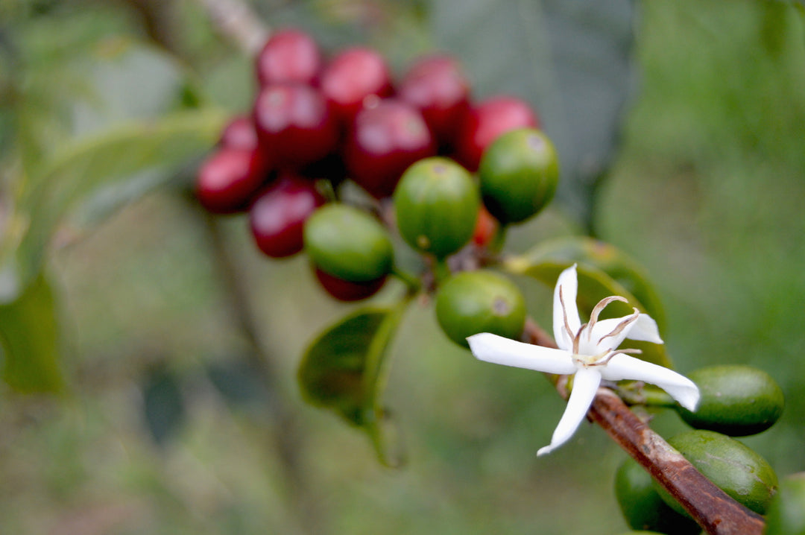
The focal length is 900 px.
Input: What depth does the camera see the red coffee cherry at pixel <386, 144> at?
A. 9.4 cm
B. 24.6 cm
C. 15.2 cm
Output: C
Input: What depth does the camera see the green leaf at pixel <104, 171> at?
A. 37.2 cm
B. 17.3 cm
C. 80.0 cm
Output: B
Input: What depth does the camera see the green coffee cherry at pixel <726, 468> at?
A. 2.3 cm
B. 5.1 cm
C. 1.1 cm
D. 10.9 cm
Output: D
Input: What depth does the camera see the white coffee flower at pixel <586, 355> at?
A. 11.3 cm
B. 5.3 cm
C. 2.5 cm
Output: A
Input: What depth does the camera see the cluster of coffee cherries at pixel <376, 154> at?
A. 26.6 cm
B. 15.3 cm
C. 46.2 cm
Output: B
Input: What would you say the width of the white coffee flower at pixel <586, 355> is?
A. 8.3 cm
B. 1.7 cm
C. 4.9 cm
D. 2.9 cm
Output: D
